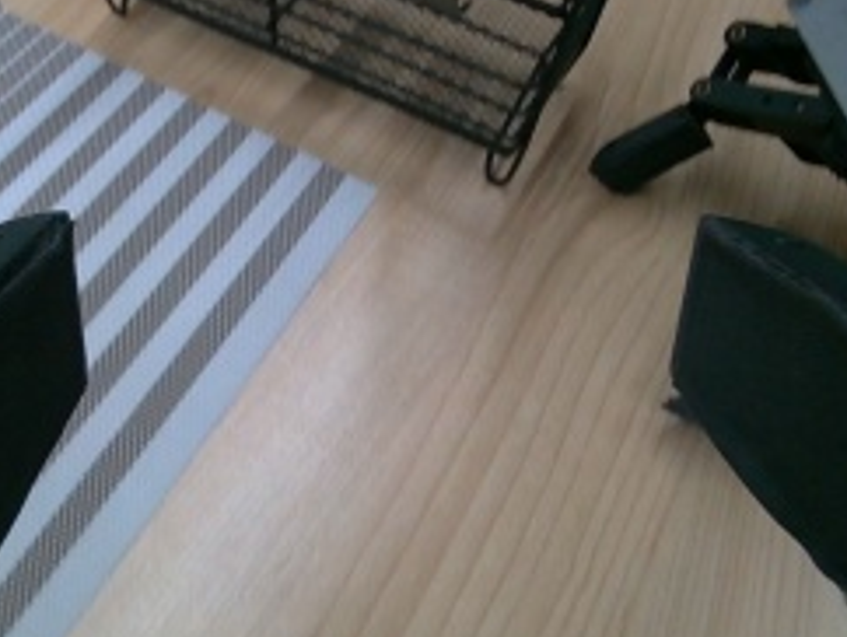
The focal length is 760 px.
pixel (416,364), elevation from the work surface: 0.0 centimetres
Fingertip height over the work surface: 14.6 centimetres
